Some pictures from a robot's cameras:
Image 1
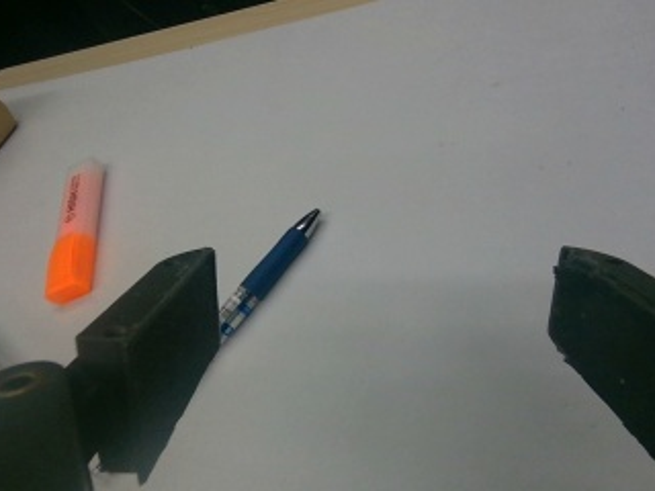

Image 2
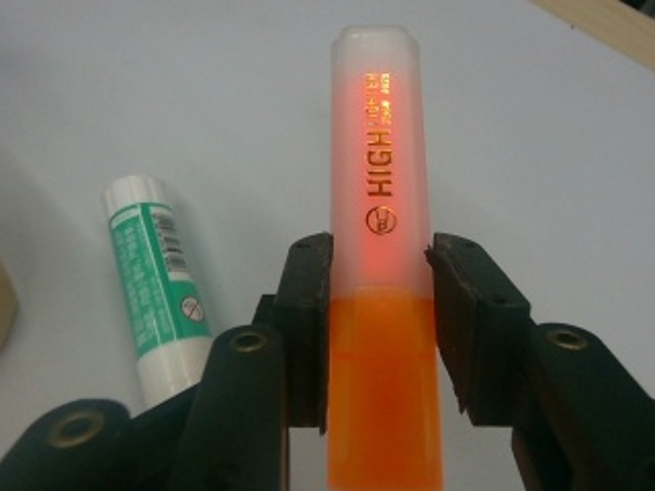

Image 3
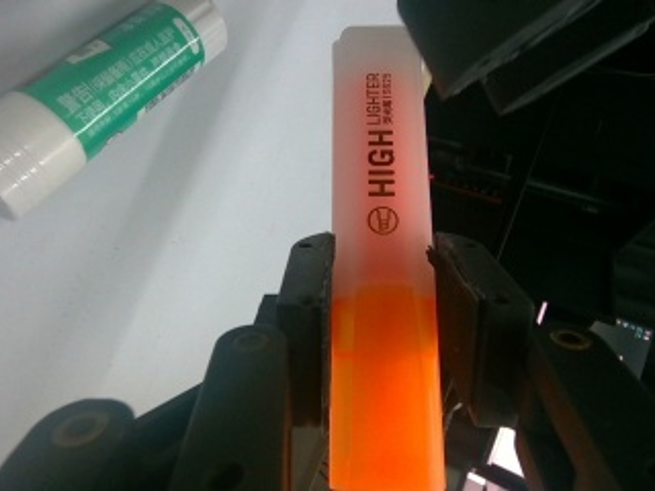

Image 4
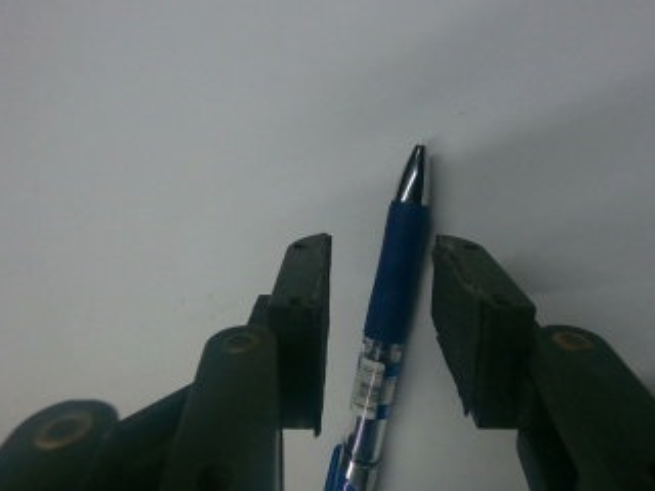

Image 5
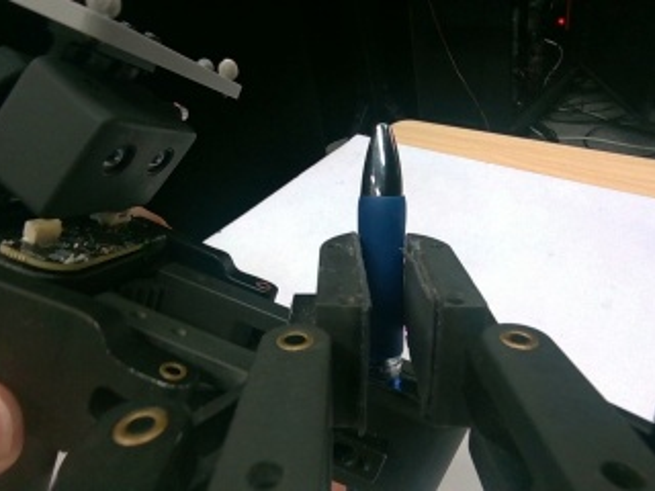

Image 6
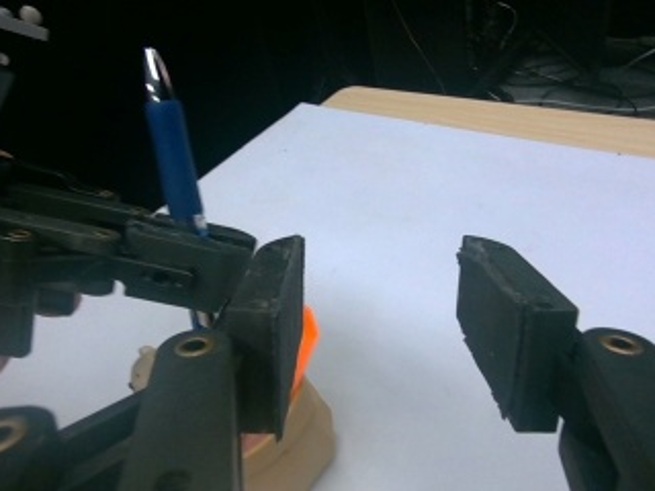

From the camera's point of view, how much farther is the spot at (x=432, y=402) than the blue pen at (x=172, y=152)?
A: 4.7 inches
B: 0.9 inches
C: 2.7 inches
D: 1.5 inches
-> A
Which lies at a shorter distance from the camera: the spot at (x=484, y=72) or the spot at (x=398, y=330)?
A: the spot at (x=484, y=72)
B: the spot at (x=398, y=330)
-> B
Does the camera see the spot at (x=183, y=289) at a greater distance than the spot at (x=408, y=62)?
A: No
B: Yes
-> A
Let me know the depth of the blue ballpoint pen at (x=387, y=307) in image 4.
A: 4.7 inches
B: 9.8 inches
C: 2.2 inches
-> A
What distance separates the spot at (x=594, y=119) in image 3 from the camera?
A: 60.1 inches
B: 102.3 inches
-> A
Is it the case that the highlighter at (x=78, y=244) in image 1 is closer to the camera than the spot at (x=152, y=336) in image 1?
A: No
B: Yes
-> A
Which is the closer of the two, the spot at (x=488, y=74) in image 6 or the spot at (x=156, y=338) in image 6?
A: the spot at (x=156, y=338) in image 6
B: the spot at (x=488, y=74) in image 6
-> A
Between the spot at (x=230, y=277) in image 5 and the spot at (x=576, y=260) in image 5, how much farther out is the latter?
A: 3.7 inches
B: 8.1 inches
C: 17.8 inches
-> B
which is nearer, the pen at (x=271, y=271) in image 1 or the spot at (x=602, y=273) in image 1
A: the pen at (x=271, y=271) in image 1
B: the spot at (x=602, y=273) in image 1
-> B
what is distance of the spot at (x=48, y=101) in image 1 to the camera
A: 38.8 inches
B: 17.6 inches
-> B
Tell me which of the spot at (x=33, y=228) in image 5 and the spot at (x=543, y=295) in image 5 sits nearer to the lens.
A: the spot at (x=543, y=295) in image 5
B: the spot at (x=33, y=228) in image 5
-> B
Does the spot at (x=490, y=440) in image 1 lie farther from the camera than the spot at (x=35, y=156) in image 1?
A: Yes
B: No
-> B
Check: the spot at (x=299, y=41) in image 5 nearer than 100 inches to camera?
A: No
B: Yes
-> B
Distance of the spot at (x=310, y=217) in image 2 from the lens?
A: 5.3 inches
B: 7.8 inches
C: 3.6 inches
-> B
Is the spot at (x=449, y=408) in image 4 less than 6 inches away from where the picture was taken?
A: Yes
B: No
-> A
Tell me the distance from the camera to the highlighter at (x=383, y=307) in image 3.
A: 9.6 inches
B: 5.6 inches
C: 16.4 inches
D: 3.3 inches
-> D
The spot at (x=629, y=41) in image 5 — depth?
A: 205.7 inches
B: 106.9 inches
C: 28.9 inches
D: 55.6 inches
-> D
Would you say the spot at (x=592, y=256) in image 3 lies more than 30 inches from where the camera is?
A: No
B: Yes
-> B
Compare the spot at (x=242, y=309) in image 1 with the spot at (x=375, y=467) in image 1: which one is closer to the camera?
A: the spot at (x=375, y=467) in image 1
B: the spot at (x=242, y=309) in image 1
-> A
